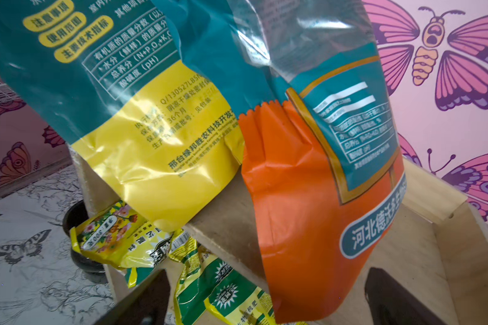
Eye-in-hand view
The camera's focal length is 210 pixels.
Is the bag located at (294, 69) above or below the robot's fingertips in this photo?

above

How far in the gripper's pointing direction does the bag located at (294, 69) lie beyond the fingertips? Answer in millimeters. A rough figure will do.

59

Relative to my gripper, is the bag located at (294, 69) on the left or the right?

right

